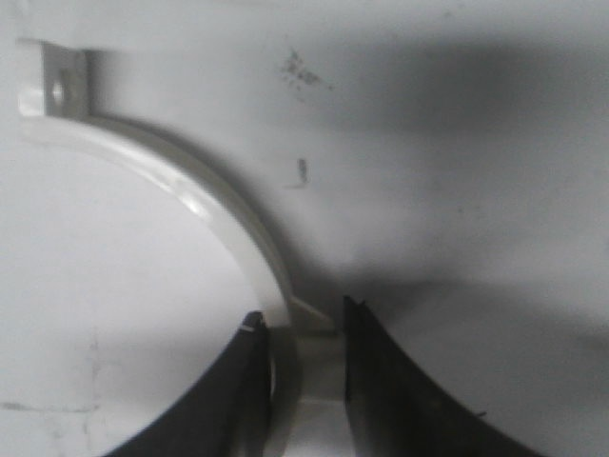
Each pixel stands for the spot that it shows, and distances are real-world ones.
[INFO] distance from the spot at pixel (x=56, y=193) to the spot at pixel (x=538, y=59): 128 mm
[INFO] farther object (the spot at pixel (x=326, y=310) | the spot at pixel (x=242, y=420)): The spot at pixel (x=326, y=310)
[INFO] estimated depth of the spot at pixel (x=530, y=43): 117 mm
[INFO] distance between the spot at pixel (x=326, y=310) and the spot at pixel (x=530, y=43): 86 mm
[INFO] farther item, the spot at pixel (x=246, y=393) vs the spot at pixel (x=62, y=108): The spot at pixel (x=62, y=108)
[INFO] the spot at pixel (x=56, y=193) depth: 125 mm
